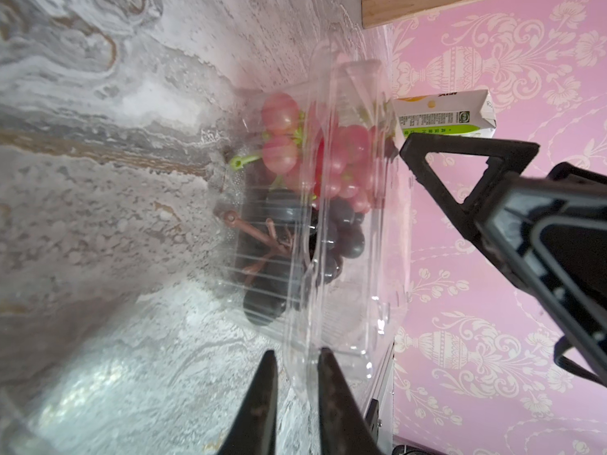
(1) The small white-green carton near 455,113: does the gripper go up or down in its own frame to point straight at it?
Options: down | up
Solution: up
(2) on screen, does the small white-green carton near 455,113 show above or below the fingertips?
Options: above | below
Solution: above
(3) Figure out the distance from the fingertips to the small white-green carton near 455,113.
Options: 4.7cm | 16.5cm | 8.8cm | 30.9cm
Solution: 30.9cm
